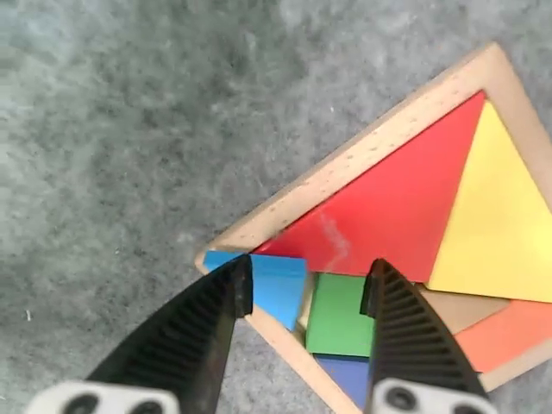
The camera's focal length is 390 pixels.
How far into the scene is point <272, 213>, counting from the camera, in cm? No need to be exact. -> 14 cm
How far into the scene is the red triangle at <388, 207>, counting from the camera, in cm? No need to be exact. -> 14 cm
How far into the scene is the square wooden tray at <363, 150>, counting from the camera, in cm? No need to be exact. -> 13 cm
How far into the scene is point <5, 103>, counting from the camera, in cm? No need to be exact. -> 14 cm
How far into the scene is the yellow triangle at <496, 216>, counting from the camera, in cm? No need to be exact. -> 14 cm
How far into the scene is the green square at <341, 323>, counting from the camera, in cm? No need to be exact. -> 15 cm
